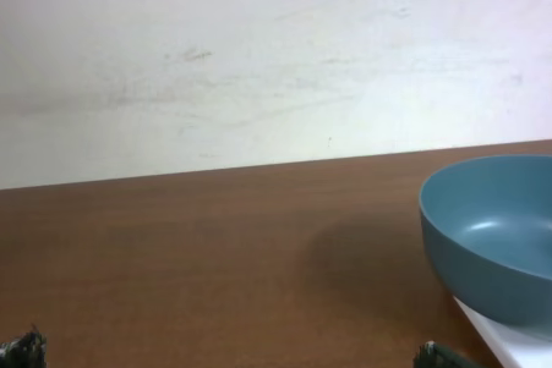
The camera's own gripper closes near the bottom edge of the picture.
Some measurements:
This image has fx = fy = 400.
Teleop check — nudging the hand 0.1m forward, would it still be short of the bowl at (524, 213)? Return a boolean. True
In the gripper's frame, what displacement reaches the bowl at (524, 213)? 0.248m to the right, 0.071m down, 0.237m forward
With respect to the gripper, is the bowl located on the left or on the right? right
